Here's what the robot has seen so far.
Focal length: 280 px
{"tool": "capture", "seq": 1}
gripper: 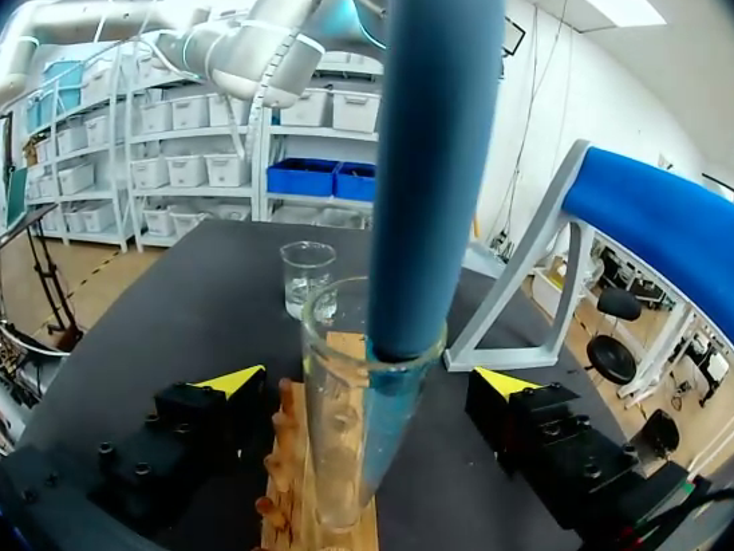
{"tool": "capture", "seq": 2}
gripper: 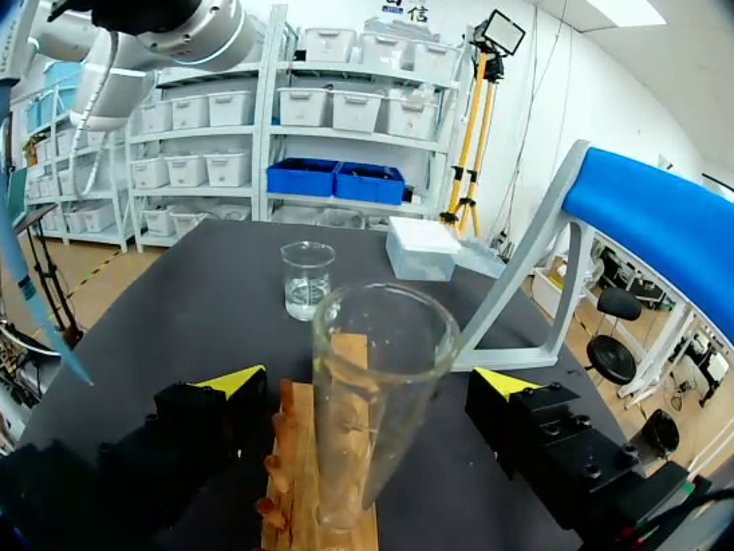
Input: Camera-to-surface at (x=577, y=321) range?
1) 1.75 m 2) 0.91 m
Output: 1
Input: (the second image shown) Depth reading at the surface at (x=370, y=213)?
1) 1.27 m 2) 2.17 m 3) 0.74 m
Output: 2
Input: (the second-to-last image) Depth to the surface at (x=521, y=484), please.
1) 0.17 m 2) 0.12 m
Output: 1
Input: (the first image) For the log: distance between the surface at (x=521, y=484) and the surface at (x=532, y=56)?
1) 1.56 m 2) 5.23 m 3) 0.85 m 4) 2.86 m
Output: 4
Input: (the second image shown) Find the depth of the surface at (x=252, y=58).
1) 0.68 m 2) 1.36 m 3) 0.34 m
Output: 2
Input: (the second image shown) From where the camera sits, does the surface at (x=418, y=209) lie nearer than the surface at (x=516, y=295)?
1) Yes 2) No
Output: 2
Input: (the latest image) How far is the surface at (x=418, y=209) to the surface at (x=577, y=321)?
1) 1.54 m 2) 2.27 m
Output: 1
